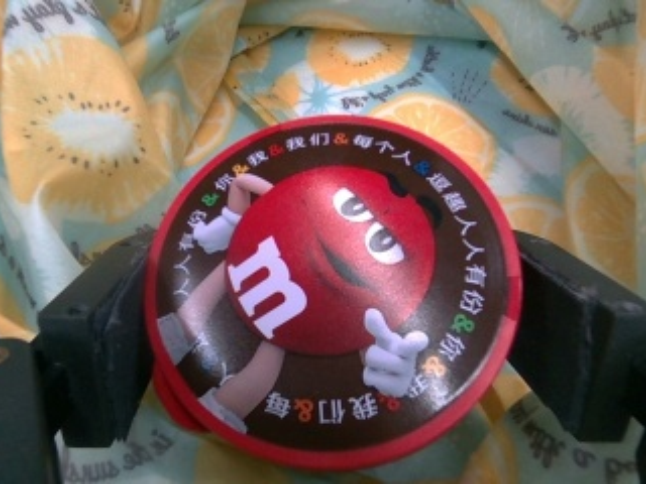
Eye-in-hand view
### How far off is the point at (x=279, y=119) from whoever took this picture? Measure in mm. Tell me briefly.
In this image, the depth of the point at (x=279, y=119) is roughly 176 mm.

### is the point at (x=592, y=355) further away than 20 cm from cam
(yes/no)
no

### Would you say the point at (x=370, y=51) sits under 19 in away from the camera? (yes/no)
yes

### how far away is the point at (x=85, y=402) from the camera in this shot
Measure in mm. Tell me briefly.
The camera sees the point at (x=85, y=402) at a depth of 63 mm.

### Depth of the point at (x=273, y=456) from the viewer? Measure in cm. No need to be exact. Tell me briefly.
In camera coordinates, the point at (x=273, y=456) has a depth of 5 cm.

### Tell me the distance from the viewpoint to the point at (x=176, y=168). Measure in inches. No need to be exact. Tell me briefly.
From the viewpoint of this photo, the point at (x=176, y=168) is 7 in away.

